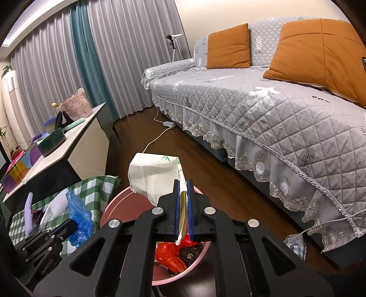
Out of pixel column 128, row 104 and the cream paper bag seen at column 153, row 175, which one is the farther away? Pixel column 128, row 104.
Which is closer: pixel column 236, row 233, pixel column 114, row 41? Pixel column 236, row 233.
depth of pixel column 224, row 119 18.0 inches.
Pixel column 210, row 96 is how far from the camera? 19.0 inches.
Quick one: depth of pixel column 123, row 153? 42.7 inches.
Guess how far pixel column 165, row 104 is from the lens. 44.5 inches.
